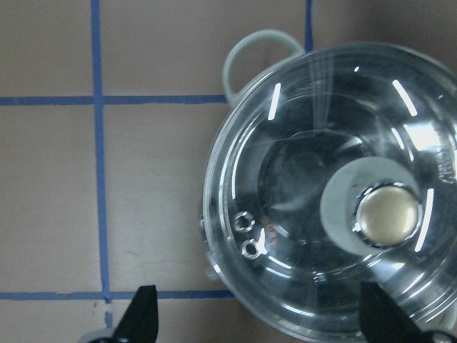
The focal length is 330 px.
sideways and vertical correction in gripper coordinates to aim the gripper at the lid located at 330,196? 0.056 m to the right, 0.035 m up.
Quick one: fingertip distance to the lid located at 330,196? 0.095 m.
